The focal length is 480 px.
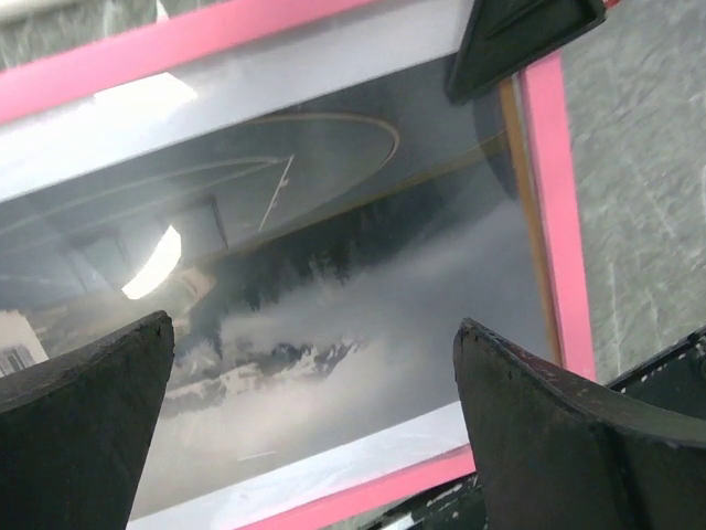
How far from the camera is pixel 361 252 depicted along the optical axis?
324 mm

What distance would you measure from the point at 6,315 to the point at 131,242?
8.8cm

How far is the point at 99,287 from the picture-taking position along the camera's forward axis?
283 millimetres

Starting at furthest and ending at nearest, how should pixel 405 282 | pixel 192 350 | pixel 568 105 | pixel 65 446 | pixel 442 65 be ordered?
pixel 568 105 → pixel 405 282 → pixel 192 350 → pixel 442 65 → pixel 65 446

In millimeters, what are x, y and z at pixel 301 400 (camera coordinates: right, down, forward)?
(-37, 98, 344)

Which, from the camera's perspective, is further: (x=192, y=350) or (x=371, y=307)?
(x=371, y=307)

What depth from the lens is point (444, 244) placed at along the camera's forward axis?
0.331 m

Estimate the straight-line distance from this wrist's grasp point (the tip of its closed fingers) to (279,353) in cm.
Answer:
19.2

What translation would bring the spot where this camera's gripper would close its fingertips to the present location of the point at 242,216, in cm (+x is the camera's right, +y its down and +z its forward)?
(-5.6, -4.8, 14.4)

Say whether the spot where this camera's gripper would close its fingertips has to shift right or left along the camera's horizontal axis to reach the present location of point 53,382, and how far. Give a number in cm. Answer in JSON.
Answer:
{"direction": "left", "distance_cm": 4.3}

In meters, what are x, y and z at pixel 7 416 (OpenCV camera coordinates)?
(-0.053, 0.023, 0.070)

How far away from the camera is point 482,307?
345 mm

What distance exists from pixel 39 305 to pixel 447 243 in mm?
262

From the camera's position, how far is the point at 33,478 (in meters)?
0.077

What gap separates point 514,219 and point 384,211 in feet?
0.287

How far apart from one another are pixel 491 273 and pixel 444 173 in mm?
79

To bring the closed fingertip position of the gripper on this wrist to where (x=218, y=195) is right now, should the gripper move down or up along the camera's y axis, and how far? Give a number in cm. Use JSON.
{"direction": "up", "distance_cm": 5.9}

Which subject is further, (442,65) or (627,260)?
(627,260)

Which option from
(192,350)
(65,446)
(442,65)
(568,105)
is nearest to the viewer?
(65,446)

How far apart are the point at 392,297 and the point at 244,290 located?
0.103 m

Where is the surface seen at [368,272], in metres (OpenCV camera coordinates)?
(0.011, 0.005, 0.329)

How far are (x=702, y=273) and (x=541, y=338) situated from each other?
17.7 centimetres

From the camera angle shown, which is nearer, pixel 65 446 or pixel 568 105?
pixel 65 446

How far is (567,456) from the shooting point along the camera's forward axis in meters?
0.079

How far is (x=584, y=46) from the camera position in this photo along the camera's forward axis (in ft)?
1.302

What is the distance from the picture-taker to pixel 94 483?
0.317 feet

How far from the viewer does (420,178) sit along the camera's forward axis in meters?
0.311
